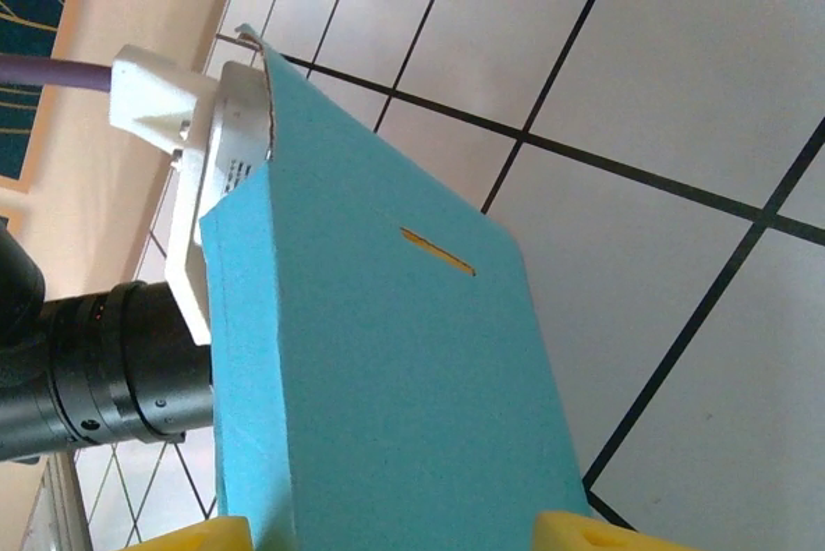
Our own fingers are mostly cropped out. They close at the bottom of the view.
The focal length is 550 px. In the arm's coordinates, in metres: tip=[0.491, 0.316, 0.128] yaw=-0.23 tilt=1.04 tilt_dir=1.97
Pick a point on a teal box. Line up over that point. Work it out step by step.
Teal box: at (393, 431)
Where the gripper would land: (654, 525)
Offset right in the image: about -0.011 m
Offset up in the image: about 0.022 m
Image right, in the arm's axes = (cos(yaw), sin(yaw)) = (cos(-0.23), sin(-0.23)) = (0.974, -0.228)
Image up, in the arm's axes = (-sin(yaw), cos(yaw)) = (0.228, 0.974)
Move = offset right * image right + offset up * image up = -0.011 * (0.974, -0.228) + 0.022 * (0.228, 0.974) = (-0.006, 0.024) m
Target = tip + move = (0.491, 0.316) + (-0.006, 0.024) = (0.485, 0.340) m
Distance to move = sqrt((-0.006)^2 + 0.024^2) = 0.025 m
Lined up before the move (within 0.02 m)? 0.025 >= 0.02, so no
